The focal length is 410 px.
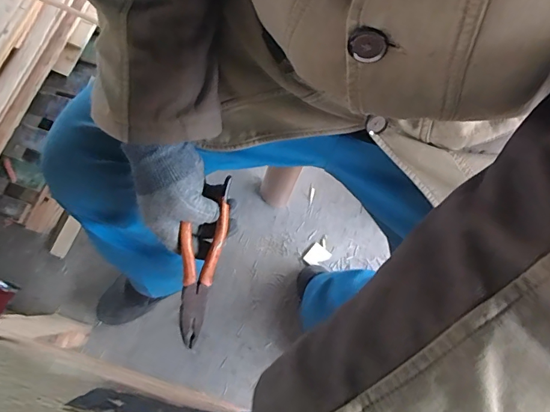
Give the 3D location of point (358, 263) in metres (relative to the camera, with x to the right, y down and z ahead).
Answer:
(0.190, 0.130, 0.942)

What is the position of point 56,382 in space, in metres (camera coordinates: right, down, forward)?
(-0.163, 0.131, 0.317)

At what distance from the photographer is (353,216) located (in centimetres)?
96.5

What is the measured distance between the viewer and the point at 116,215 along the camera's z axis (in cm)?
54.5

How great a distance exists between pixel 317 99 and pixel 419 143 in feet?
0.329

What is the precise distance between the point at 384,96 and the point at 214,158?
290 millimetres

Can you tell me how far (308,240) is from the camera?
3.123 ft

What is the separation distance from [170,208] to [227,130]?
109mm

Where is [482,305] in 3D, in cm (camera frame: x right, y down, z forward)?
(9.0, 4.3, 18.0)

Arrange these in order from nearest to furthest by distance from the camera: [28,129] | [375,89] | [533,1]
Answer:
1. [533,1]
2. [375,89]
3. [28,129]

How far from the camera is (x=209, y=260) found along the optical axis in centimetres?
47.1

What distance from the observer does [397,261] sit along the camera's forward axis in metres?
0.235

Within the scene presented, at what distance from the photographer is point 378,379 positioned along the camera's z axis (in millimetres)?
193

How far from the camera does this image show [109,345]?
0.916m

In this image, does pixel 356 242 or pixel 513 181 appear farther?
pixel 356 242

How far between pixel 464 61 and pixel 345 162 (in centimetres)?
26.0

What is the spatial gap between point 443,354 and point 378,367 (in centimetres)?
3.1

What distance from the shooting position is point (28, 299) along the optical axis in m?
0.913

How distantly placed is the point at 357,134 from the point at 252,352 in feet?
2.172

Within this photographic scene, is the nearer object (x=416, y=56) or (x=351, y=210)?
(x=416, y=56)

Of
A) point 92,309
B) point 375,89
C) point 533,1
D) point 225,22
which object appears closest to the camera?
point 533,1

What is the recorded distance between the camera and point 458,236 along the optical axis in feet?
0.664

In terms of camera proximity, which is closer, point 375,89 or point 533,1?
point 533,1
